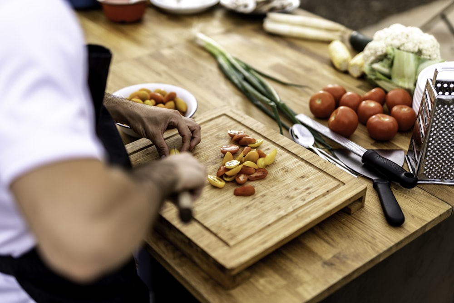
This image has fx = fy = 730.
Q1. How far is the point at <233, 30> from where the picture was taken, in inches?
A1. The point at <233, 30> lies at roughly 81.1 in from the camera.

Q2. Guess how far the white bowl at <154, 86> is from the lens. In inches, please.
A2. The white bowl at <154, 86> appears at a camera distance of 63.8 in.

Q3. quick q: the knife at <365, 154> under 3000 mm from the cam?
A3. yep

